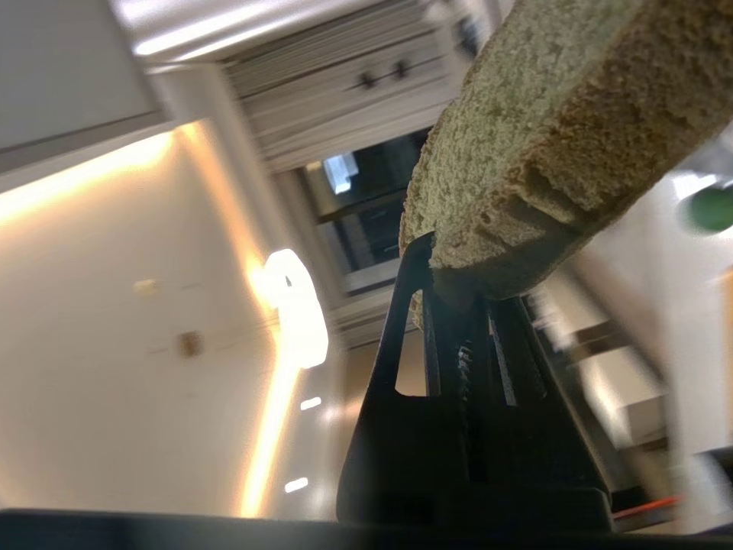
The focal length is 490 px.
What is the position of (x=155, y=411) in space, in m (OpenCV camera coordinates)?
(-1.152, 0.749, 2.777)

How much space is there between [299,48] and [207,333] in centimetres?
264.1

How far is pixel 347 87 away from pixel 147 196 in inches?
82.53

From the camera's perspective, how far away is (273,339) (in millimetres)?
4585

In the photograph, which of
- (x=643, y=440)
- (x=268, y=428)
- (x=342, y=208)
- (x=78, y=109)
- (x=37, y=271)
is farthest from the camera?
(x=342, y=208)

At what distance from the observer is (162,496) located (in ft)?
8.55

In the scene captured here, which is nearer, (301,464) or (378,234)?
(301,464)

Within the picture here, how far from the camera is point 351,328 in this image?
5.67 m

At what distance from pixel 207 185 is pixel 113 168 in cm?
128.6

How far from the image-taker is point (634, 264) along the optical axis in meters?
3.10

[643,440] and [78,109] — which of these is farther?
[643,440]

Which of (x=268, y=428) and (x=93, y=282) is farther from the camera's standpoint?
(x=268, y=428)

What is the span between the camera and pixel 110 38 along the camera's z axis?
0.74m

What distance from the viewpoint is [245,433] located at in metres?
3.61

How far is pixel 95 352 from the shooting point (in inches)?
98.26

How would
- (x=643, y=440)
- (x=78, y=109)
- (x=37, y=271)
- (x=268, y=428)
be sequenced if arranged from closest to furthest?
(x=78, y=109)
(x=37, y=271)
(x=643, y=440)
(x=268, y=428)

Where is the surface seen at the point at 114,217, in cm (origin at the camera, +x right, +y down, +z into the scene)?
(-147.3, -33.8, 298.8)

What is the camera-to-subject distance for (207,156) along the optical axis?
439.4 cm

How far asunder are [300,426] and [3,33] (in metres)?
4.08

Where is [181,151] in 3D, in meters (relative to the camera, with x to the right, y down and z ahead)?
(-1.493, -1.002, 4.104)

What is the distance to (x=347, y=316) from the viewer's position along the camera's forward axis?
5632mm

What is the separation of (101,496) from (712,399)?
7.846 ft

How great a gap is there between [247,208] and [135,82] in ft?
13.08
